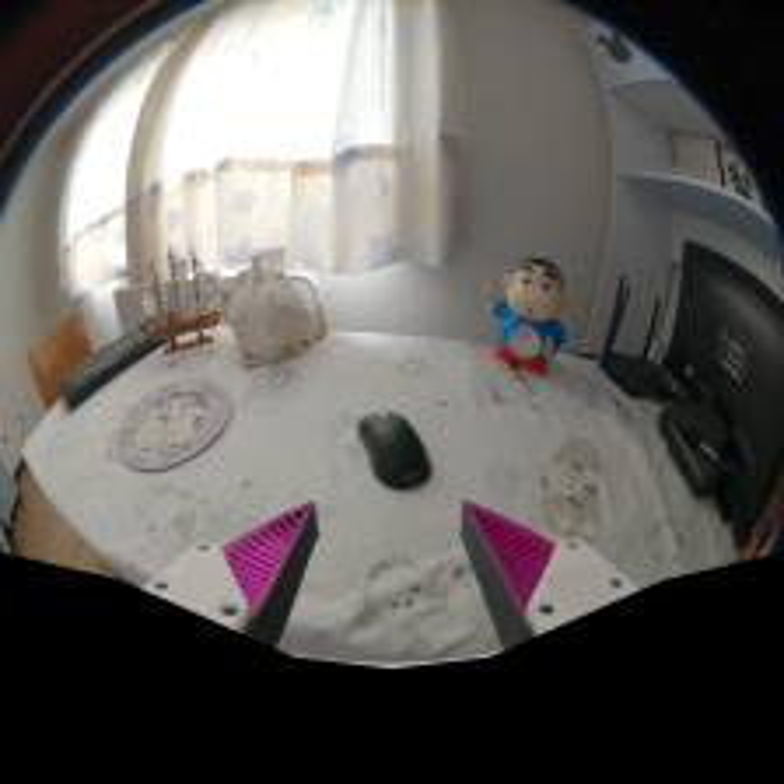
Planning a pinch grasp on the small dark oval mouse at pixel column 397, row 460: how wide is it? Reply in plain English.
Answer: My estimate is 5.9 cm.
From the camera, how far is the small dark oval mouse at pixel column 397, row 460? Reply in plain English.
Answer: 34.8 cm from the camera.
